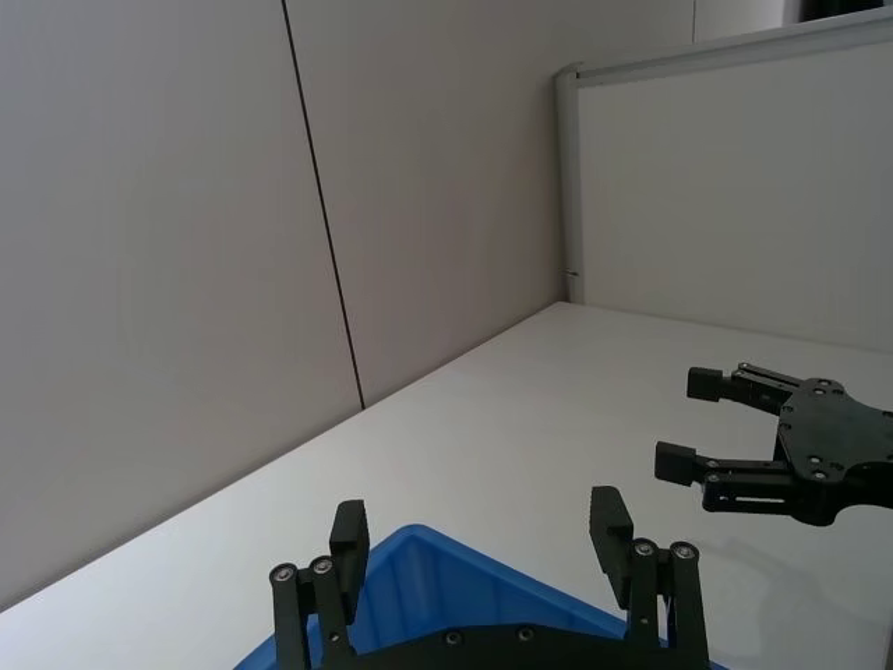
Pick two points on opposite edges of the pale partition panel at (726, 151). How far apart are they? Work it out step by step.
True size ≈ 34.9 cm
Endpoints: (726, 42), (726, 325)
Size in pixels = 325 − 42 = 283 px
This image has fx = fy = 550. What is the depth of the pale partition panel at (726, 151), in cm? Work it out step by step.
Depth = focal length × true size ÷ size in pixels = 550 × 34.9 ÷ 283 = 67.8 cm
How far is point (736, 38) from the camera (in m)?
0.618
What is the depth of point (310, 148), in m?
0.537
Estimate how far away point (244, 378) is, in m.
0.520
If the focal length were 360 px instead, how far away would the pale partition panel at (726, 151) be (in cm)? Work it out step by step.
Depth = focal length × true size ÷ size in pixels = 360 × 34.9 ÷ 283 = 44.4 cm
